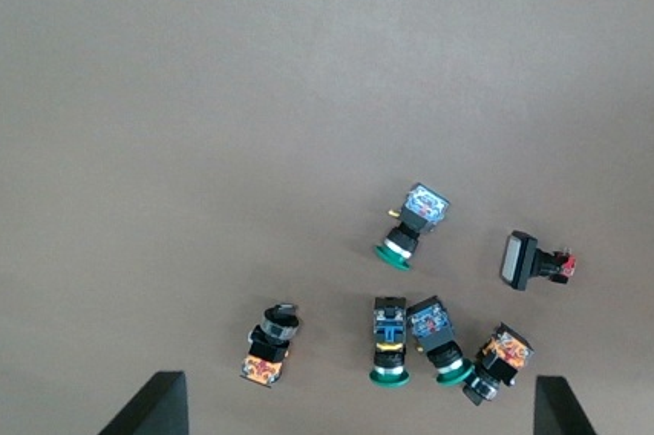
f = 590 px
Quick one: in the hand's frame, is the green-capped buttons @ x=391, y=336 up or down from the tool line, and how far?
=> 13.1 centimeters down.
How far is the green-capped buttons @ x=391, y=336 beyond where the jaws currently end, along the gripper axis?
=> Roughly 36.7 centimeters.
